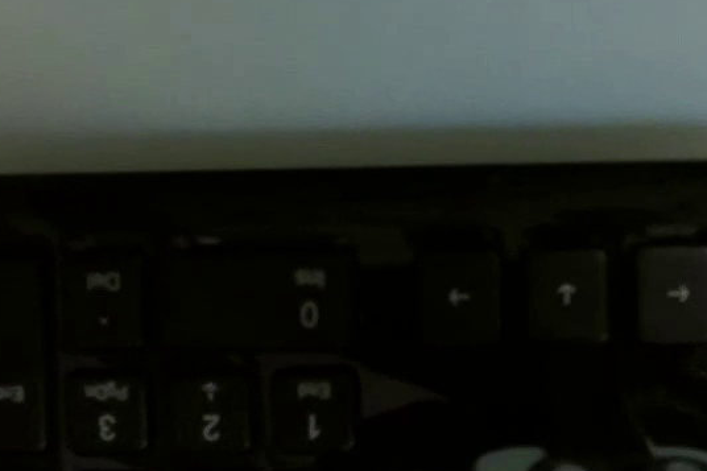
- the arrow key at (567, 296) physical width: 1.4 centimetres
